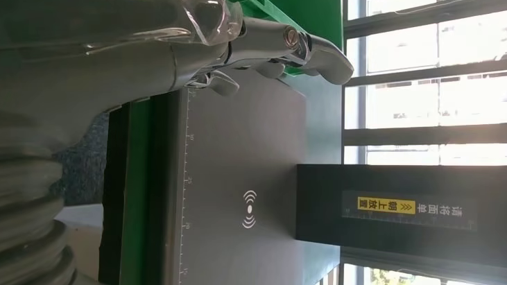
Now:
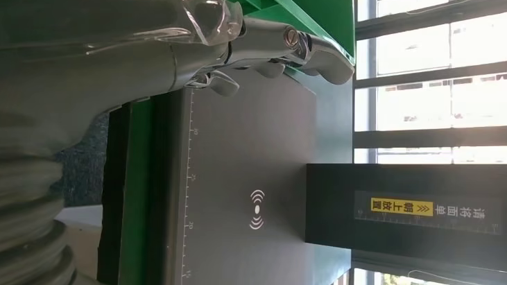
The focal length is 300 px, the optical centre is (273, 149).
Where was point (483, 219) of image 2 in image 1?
[460, 216]
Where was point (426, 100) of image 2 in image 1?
[415, 98]
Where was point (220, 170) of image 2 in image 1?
[214, 173]
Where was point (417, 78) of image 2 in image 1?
[406, 77]
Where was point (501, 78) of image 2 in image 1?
[487, 76]
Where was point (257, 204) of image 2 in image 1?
[250, 204]
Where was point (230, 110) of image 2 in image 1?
[224, 115]
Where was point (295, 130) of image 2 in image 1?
[286, 132]
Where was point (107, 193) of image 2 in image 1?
[107, 194]
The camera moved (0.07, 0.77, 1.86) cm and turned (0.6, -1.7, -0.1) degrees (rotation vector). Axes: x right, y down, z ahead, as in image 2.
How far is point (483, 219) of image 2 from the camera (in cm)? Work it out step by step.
In image 1: (460, 216)
Lens distortion: small
Without the rotation = (460, 216) rotated by (-0.6, 1.7, 0.1) degrees = (473, 221)
Parallax in x = 473 - 483 = -10 px
Pixels from centre = 473 - 273 = 200 px
Depth = (focal length × move right - pixels from centre × move ahead) / parallax = (300 × 0.07 - 200 × 1.86) / (-10) = (21 - 372) / (-10) = -351 / (-10) = 35.1 cm
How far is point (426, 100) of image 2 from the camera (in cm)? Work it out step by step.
In image 1: (415, 98)
Lens distortion: small
Without the rotation = (415, 98) rotated by (-0.6, 1.7, 0.1) degrees = (426, 101)
Parallax in y = 101 - 100 = 1 px, too small to triangulate
Depth by eye ≈ 294.0 cm
